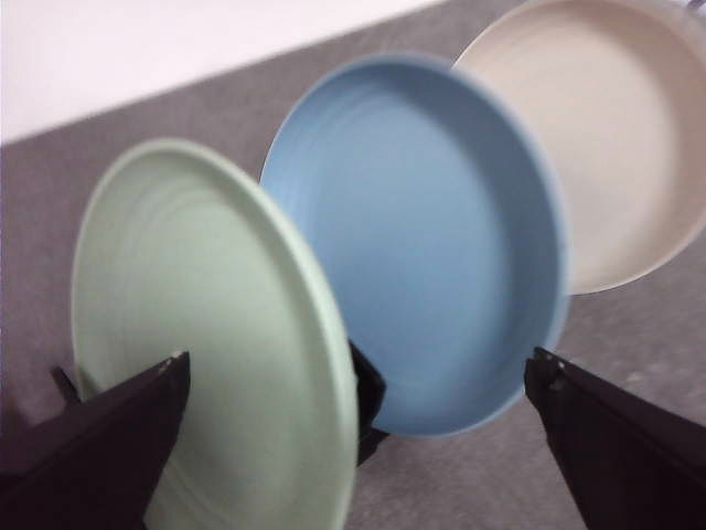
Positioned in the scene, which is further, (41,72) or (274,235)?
(41,72)

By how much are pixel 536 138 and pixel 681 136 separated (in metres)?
0.09

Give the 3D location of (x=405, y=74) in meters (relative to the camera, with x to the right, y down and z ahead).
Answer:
(0.023, -0.098, 0.258)

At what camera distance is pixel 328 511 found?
0.560 feet

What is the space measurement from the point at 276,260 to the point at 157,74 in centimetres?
41.0

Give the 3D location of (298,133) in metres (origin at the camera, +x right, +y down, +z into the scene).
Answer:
(-0.039, -0.082, 0.307)

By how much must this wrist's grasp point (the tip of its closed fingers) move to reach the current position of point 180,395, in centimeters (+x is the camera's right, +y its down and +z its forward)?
(-4.4, 0.5, -1.0)

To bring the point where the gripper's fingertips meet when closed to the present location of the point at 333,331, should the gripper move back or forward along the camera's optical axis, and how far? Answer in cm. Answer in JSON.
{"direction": "forward", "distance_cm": 4.0}

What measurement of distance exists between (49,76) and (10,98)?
0.04m

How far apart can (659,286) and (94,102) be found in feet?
1.77

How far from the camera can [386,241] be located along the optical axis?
29.5 centimetres

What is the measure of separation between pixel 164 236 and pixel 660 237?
29.3 cm

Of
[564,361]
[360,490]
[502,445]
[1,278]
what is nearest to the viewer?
[564,361]

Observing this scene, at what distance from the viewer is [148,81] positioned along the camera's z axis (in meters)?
0.52

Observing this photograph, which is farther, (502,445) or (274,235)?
(502,445)

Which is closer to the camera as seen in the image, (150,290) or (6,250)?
(150,290)

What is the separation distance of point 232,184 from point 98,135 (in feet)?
1.18

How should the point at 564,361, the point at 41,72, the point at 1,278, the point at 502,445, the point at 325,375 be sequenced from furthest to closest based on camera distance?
the point at 41,72, the point at 1,278, the point at 502,445, the point at 325,375, the point at 564,361

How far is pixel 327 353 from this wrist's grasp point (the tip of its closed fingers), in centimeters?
4.2

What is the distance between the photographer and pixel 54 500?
8.2 centimetres

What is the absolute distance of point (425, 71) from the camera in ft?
0.80

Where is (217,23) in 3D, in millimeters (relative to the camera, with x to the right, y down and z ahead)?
(-149, -251, 522)

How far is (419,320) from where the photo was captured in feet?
0.94

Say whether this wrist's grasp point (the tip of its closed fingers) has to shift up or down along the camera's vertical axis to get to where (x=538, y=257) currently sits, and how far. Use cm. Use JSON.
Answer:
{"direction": "up", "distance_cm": 3.1}

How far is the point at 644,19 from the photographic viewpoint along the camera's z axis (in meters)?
0.31

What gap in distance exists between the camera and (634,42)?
1.057 ft

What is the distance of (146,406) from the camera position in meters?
0.11
